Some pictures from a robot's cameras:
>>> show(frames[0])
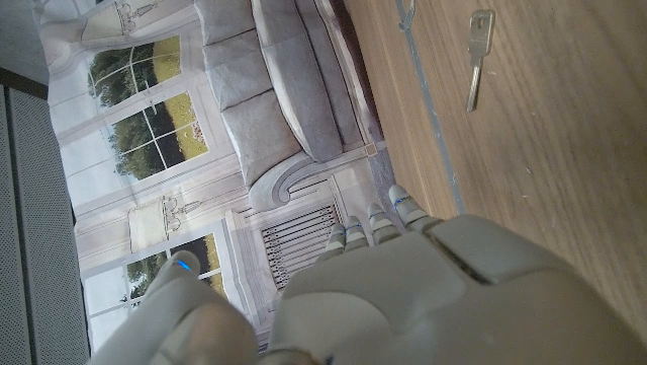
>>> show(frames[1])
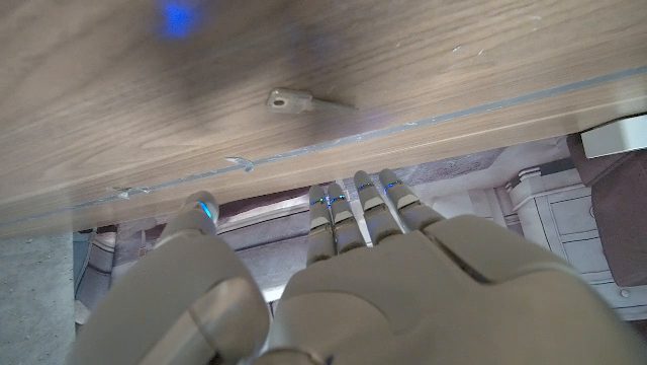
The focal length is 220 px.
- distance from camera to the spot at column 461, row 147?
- About 36.8 cm
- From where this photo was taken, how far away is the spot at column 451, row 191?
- About 46.3 cm
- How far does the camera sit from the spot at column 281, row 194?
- About 53.4 cm
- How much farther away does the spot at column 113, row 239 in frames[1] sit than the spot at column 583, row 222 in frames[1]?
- About 21.8 cm
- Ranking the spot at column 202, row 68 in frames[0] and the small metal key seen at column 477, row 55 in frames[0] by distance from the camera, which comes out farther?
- The spot at column 202, row 68 in frames[0]
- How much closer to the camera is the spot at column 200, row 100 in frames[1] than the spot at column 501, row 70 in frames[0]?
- 3.6 cm
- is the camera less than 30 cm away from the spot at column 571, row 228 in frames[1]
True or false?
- False
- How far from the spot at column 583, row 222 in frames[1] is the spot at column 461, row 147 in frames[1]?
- About 29.3 cm
